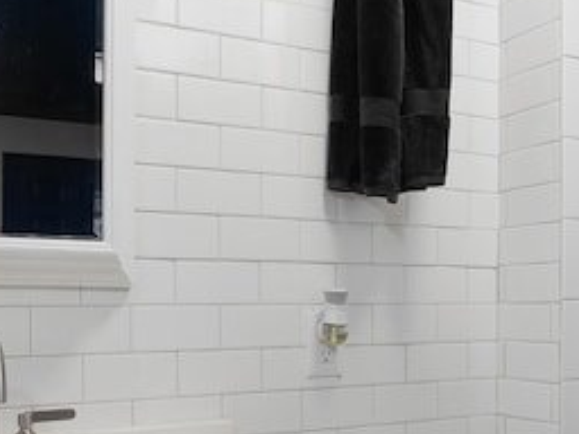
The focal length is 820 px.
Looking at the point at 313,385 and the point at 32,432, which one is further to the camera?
the point at 313,385

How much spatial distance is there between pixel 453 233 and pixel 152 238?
2.25 feet

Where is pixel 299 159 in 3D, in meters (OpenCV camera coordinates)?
(0.02, -0.11, 1.69)

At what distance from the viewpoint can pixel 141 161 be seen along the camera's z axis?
1.54m

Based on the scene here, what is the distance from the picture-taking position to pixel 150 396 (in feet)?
4.97

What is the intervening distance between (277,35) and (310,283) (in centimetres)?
50

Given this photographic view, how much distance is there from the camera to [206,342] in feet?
5.16

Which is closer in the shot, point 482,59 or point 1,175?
point 1,175

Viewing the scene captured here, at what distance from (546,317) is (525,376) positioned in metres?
0.15

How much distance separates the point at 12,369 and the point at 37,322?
0.09 meters

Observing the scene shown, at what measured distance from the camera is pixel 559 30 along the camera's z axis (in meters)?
1.75

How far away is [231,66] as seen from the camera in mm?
1633

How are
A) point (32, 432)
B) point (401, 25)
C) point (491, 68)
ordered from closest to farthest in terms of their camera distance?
point (32, 432) < point (401, 25) < point (491, 68)

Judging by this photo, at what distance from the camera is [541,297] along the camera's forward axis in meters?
1.75

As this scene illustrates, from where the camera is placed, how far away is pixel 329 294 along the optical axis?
1.65 metres

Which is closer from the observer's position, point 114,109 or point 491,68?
point 114,109

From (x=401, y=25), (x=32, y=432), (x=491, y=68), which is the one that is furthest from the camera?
(x=491, y=68)

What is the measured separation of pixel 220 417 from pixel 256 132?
559mm

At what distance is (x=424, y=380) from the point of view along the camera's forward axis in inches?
70.0

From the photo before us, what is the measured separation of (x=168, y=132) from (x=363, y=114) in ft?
1.22

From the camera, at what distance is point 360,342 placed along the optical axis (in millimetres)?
1721

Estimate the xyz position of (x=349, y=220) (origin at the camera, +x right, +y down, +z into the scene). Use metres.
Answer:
(0.13, 0.01, 1.73)

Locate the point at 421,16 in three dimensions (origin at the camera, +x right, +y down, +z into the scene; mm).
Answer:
(272, -403, 1689)
